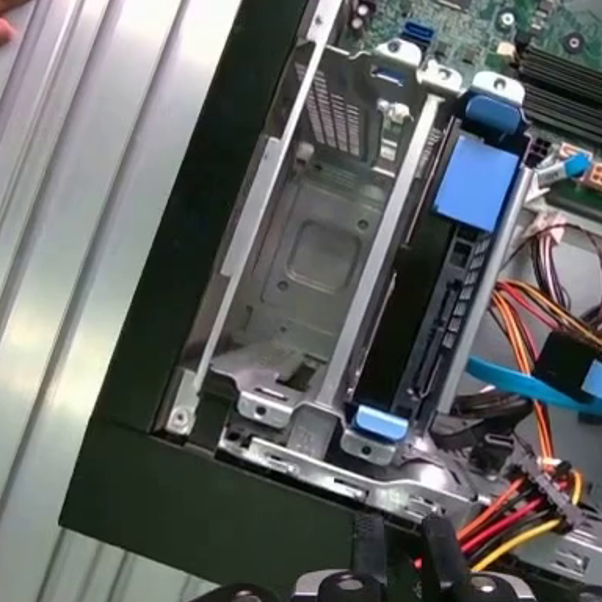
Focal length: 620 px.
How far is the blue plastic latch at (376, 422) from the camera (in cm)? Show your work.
Physical span ~ 1.7 cm
Edges: (354, 415), (406, 433)
Span in the image = sqrt((406 - 354)**2 + (433 - 415)**2) = 55 px
Distance = focal length * physical span / span in the image = 620 * 1.7 / 55 = 19.2 cm
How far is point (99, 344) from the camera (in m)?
0.359
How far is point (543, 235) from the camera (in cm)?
33.2
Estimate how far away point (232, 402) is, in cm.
19.2
